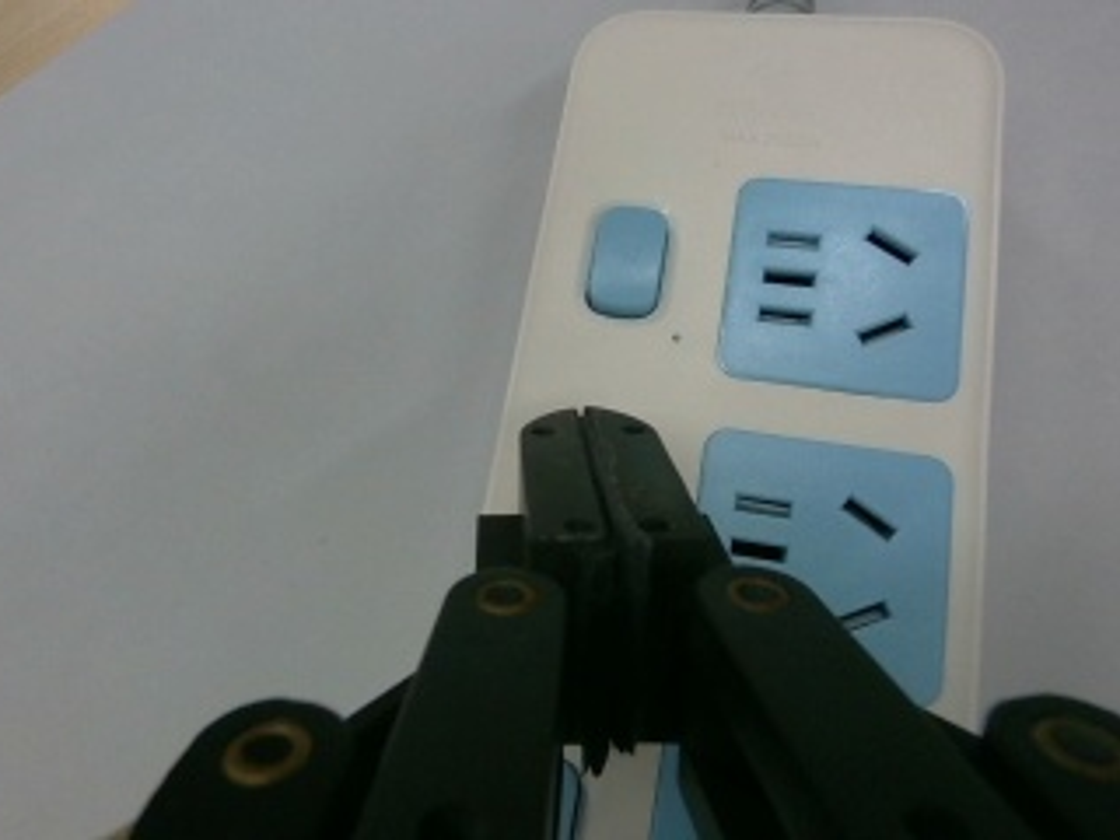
(1) Report the longest visible dimension of the small blue switch. Measure in centimetres.
Solution: 1.9 centimetres
(2) Determine the physical width of the small blue switch.
(A) 2.2 centimetres
(B) 1.1 centimetres
Solution: (B) 1.1 centimetres
(3) need distance the small blue switch at pixel <628, 267> to the power strip at pixel <761, 292>
(A) 3.6 centimetres
(B) 6.1 centimetres
(C) 2.1 centimetres
Solution: (C) 2.1 centimetres
(4) Camera distance of the small blue switch?
(A) 12.1 centimetres
(B) 25.6 centimetres
(C) 5.7 centimetres
(D) 2.7 centimetres
Solution: (A) 12.1 centimetres
